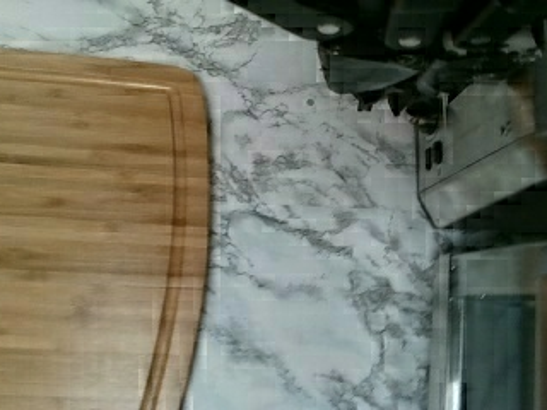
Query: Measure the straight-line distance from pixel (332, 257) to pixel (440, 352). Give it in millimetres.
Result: That's roughly 104 millimetres.
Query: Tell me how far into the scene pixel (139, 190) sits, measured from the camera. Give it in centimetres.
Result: Estimated at 38.4 centimetres.
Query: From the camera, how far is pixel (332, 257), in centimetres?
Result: Roughly 40.8 centimetres.
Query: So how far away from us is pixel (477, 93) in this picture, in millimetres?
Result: I'd say 317 millimetres.
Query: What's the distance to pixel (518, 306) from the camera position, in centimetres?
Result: Around 36.1 centimetres.
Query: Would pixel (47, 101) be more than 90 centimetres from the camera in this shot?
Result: No.
